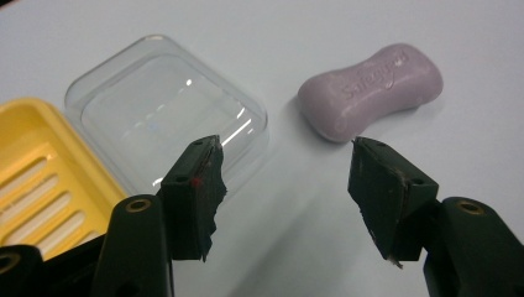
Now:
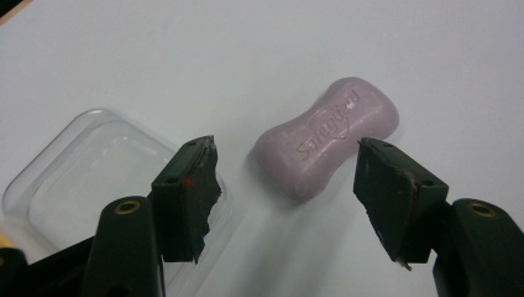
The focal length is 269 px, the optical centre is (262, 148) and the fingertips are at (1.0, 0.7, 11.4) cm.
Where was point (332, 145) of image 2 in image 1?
[376, 93]
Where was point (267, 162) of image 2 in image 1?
[311, 100]
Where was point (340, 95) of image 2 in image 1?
[390, 54]
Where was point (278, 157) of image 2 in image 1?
[323, 94]
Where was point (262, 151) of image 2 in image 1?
[309, 89]
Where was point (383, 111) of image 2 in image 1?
[429, 74]
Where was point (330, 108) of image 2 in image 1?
[379, 62]
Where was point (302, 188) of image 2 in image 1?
[341, 125]
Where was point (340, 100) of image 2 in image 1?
[389, 58]
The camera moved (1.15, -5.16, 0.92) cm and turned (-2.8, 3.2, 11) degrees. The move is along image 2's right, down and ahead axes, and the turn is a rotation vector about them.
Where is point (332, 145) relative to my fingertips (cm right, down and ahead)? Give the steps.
In image 1: (376, 93)
Lens distortion: small
With the camera's turn undone = (376, 93) rotated by (2.8, -3.2, -11) degrees = (346, 61)
Parallax in y = 61 - 145 = -84 px
Pixels from centre = 61 - 148 = -87 px
Depth = (focal length · move down - pixels from centre · move ahead) / parallax = (269 · (-5.16) - (-87) · 0.92) / (-84) = (-1388.04 - (-80.04)) / (-84) = -1308 / (-84) = 15.6 cm
Right of the camera = (x - centre x) · depth / focal length = (332 - 262) · 15.6 / 269 = 4.1 cm
Down from the camera = (y - centre y) · depth / focal length = (145 - 148) · 15.6 / 269 = -0.2 cm
Offset = (right, down, depth) - fingertips = (4.1, -0.2, 15.6) - (1.0, 0.7, 11.4) = (3.1, -0.9, 4.2) cm
Would the fingertips close on that exact spot? no
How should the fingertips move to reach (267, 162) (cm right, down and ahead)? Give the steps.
In image 1: (311, 100)
Lens distortion: small
With the camera's turn undone = (311, 100) rotated by (2.8, -3.2, -11) degrees = (285, 80)
Parallax in y = 80 - 162 = -82 px
Pixels from centre = 80 - 148 = -68 px
Depth = (focal length · move down - pixels from centre · move ahead) / parallax = (269 · (-5.16) - (-68) · 0.92) / (-82) = (-1388.04 - (-62.56)) / (-82) = -1325.48 / (-82) = 16.2 cm
Right of the camera = (x - centre x) · depth / focal length = (267 - 262) · 16.2 / 269 = 0.3 cm
Down from the camera = (y - centre y) · depth / focal length = (162 - 148) · 16.2 / 269 = 0.8 cm
Offset = (right, down, depth) - fingertips = (0.3, 0.8, 16.2) - (1.0, 0.7, 11.4) = (-0.7, 0.1, 4.8) cm
Would the fingertips close on that exact spot? no
